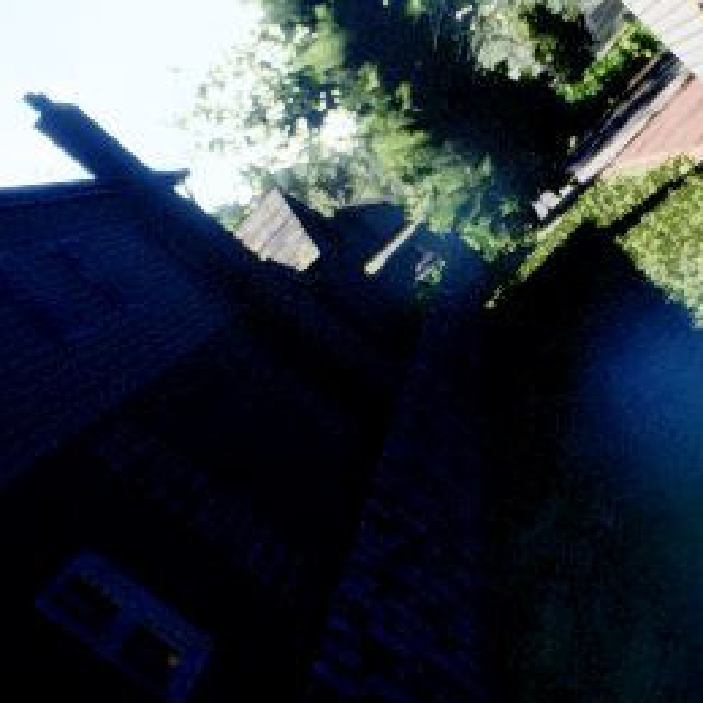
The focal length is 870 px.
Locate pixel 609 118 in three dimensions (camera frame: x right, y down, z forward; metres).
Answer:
(12.67, -11.55, 40.52)

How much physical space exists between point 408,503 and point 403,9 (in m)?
24.3

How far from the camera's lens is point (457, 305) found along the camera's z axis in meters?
15.8

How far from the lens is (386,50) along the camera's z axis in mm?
26554

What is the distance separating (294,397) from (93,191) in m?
5.05

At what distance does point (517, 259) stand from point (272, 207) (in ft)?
23.4

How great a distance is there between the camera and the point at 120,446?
37.0ft

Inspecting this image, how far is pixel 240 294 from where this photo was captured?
17.9 metres

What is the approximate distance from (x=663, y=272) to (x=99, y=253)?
9.97 meters

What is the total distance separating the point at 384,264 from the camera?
2099 inches

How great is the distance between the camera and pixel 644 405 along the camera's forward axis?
20.8 feet

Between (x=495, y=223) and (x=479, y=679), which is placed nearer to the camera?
(x=479, y=679)

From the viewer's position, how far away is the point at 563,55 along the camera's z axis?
4046 cm

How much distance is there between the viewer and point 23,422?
10444 mm

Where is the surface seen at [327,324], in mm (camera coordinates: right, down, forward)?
(-357, -607, 18478)

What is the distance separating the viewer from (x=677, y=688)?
385 centimetres

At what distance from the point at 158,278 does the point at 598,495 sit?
450 inches

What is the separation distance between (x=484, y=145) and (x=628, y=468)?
23.4 meters

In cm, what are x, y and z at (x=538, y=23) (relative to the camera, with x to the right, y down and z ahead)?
(910, -1608, 4044)
